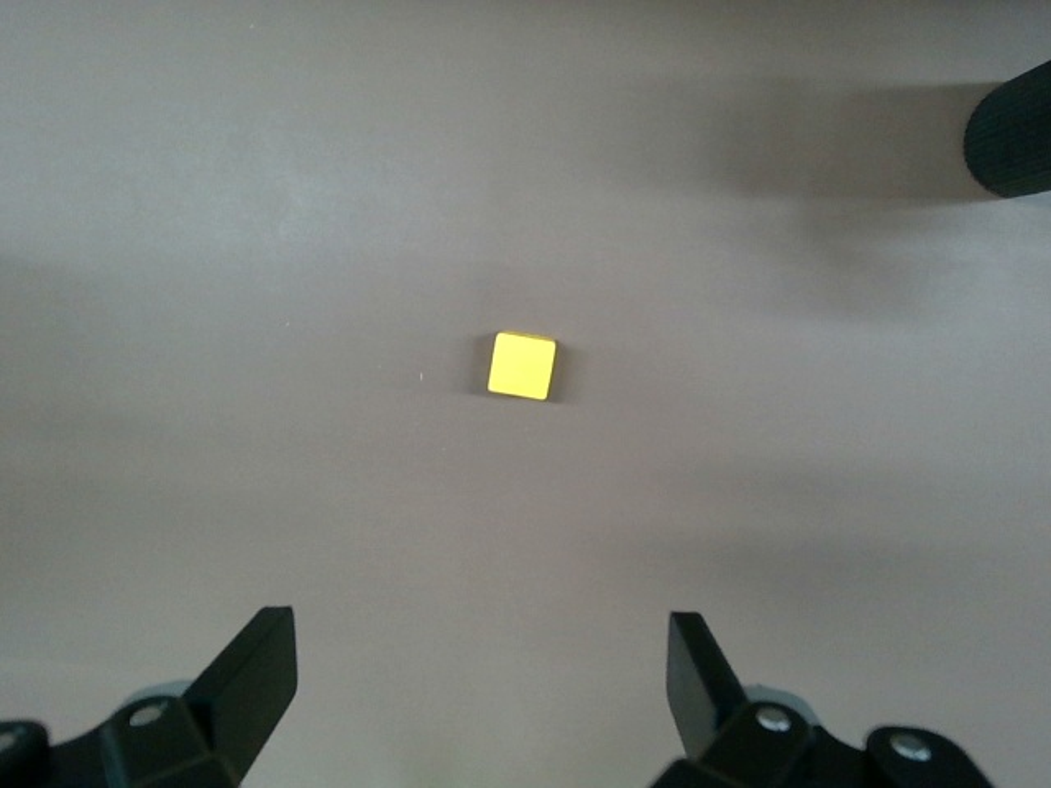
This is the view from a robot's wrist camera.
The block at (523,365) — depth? Approx. 53.5 cm.
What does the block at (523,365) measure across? Approx. 5.1 cm.
